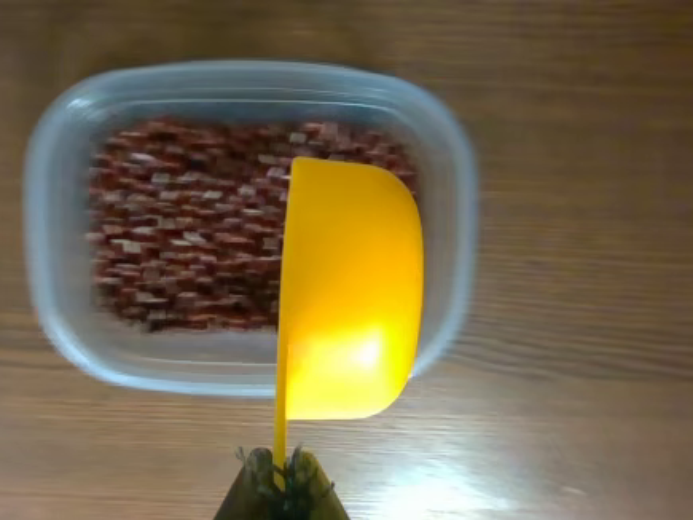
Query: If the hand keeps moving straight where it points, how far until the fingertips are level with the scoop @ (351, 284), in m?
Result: Still 0.020 m.
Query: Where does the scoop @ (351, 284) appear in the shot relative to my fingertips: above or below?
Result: The scoop @ (351, 284) appears above the fingertips in the shot.
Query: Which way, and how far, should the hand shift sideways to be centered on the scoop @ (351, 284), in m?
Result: Close to 0.012 m right.
